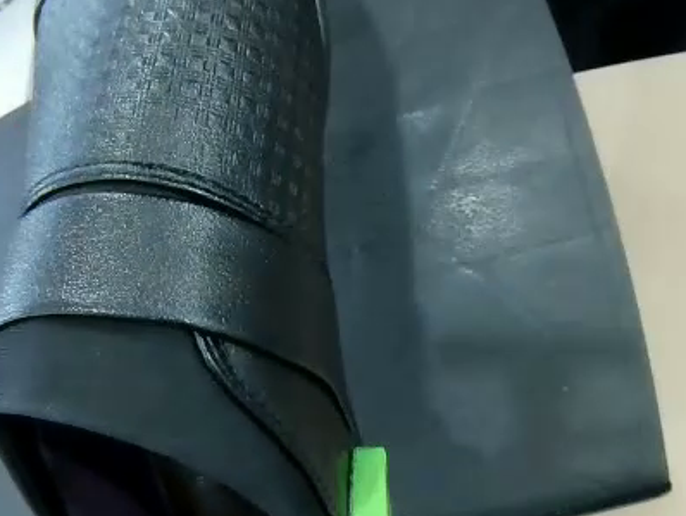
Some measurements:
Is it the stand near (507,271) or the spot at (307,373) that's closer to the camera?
Should be the spot at (307,373).
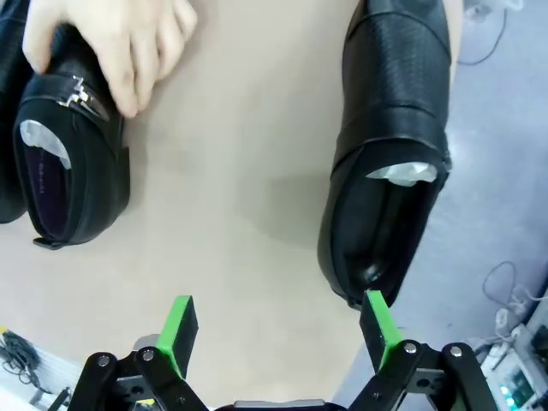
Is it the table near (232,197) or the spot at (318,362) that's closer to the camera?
Should be the table near (232,197).
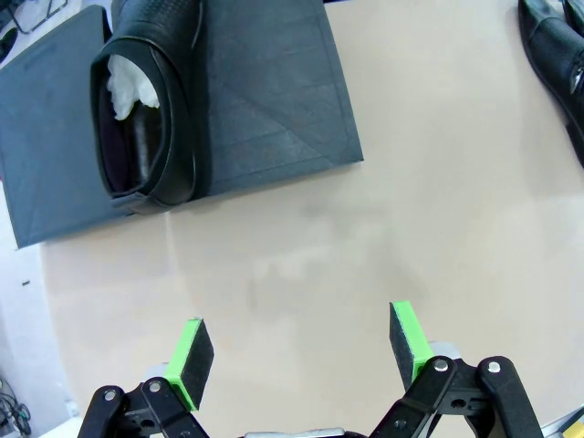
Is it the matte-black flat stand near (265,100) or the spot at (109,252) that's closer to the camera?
Should be the matte-black flat stand near (265,100).
